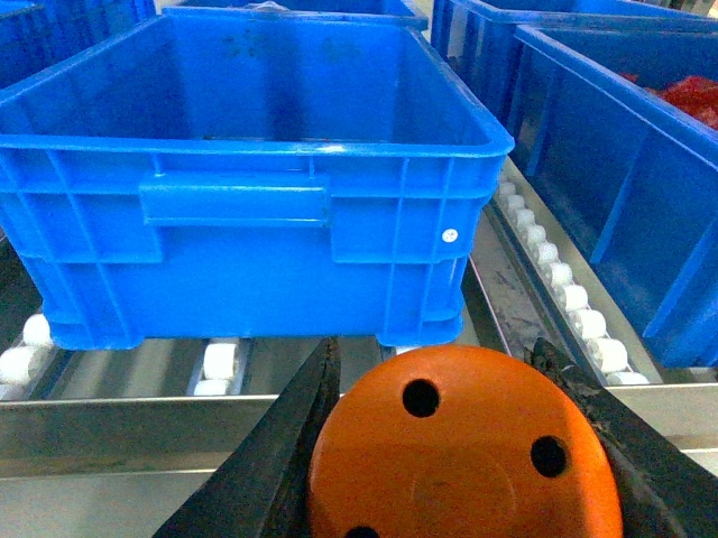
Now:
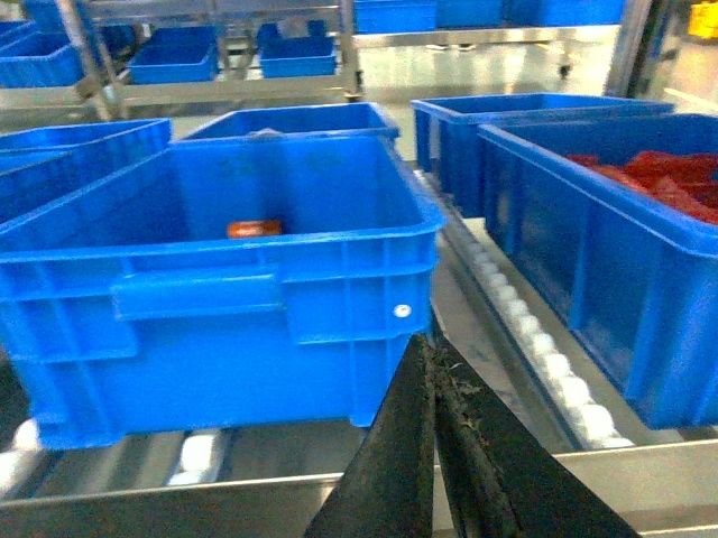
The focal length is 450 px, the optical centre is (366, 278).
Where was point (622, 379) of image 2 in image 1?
[639, 316]
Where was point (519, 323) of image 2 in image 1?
[538, 250]
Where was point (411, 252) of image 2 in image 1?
[472, 175]
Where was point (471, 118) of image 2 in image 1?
[509, 15]
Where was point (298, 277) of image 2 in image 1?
[349, 192]
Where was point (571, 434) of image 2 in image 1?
[587, 365]
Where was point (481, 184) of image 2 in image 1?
[507, 94]
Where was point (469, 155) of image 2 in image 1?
[498, 59]
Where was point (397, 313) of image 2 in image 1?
[445, 237]
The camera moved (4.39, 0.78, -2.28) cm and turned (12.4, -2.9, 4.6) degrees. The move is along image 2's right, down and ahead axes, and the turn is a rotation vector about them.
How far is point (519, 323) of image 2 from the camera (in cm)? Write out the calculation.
Same point in image 1: (538, 250)
Lens distortion: small
With the camera's turn undone = (538, 250) rotated by (-12.4, 2.9, -4.6) degrees = (567, 333)
Shift in x = 567 − 519 = 48 px
Pixels from centre = 567 − 366 = 201 px
Depth = (focal length × move right − pixels from centre × move ahead) ÷ shift = (450 × 4.39 − 201 × (-2.28)) ÷ 48 = (1975.5 − (-458.28)) ÷ 48 = 2433.78 ÷ 48 = 50.7 cm
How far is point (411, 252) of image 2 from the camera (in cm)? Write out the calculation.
Same point in image 1: (472, 175)
Lens distortion: small
With the camera's turn undone = (472, 175) rotated by (-12.4, 2.9, -4.6) degrees = (488, 265)
Shift in x = 488 − 411 = 77 px
Pixels from centre = 488 − 366 = 122 px
Depth = (focal length × move right − pixels from centre × move ahead) ÷ shift = (450 × 4.39 − 122 × (-2.28)) ÷ 77 = (1975.5 − (-278.16)) ÷ 77 = 2253.66 ÷ 77 = 29.3 cm
